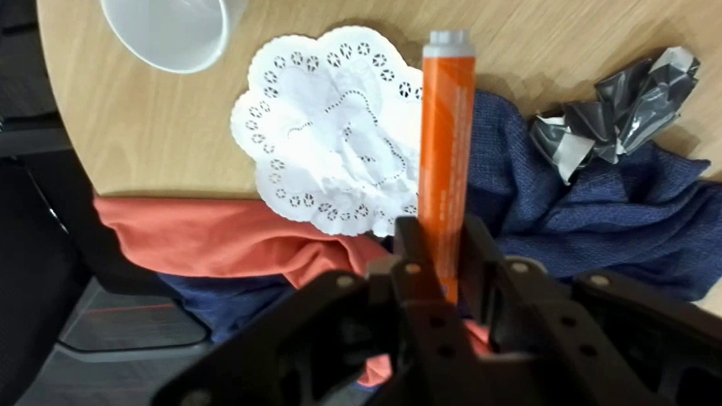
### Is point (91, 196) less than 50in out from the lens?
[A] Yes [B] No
A

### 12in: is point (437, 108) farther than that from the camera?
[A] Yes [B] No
B

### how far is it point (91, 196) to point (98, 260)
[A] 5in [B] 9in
B

